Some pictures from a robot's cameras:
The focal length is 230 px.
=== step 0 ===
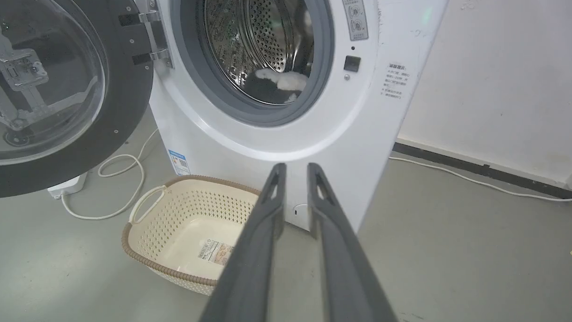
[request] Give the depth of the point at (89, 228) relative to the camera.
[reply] 671 millimeters
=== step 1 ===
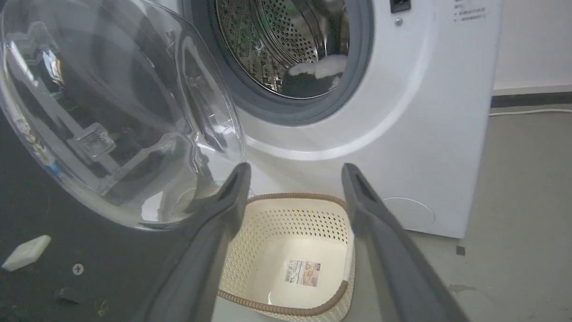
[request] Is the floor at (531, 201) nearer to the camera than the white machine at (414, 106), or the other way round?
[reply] The white machine
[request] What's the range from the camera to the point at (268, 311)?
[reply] 385 millimeters
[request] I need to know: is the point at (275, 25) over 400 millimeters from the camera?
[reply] Yes
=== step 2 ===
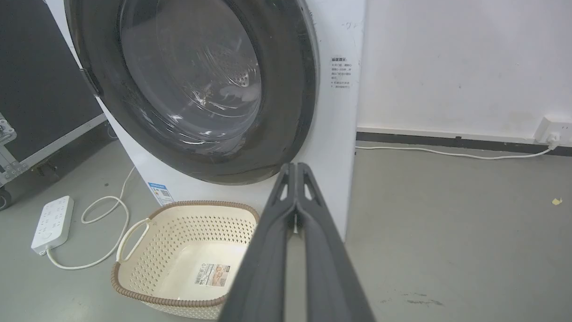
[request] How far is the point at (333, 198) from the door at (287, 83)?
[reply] 288 millimeters
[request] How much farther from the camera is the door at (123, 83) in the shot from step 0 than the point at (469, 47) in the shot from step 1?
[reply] 214 millimeters
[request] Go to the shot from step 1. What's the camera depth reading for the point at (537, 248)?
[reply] 424 millimeters
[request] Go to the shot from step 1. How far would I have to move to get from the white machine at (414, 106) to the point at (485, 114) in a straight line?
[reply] 86 millimeters
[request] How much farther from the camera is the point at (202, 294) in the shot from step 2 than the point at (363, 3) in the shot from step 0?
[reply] 269 millimeters
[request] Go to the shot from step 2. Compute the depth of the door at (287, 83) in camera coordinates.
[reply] 340 millimeters
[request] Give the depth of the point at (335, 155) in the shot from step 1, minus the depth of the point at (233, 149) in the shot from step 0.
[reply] -122 millimeters
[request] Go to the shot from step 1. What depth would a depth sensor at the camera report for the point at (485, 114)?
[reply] 284 millimeters
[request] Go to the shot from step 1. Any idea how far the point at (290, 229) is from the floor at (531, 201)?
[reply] 571 millimeters
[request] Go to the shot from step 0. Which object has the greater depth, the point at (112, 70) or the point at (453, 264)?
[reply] The point at (453, 264)
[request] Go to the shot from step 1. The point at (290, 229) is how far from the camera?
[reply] 625 millimeters
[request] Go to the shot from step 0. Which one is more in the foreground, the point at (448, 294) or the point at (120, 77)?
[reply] The point at (120, 77)
